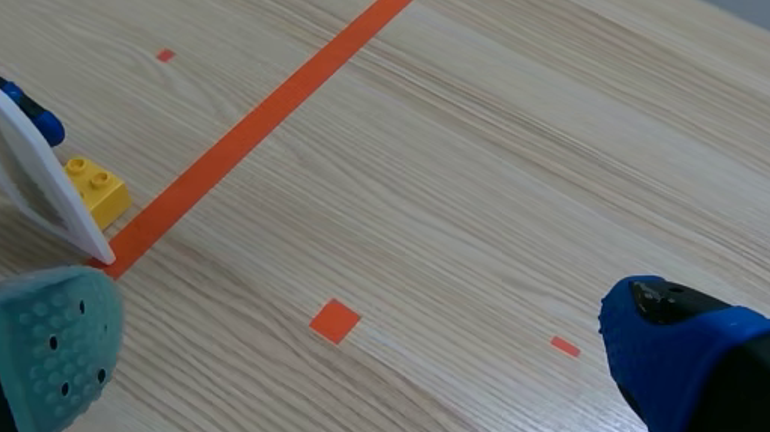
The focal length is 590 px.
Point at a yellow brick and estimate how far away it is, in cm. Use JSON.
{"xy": [101, 190], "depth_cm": 30.5}
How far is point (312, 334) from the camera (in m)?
0.298
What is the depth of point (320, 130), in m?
0.361
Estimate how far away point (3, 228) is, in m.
0.308
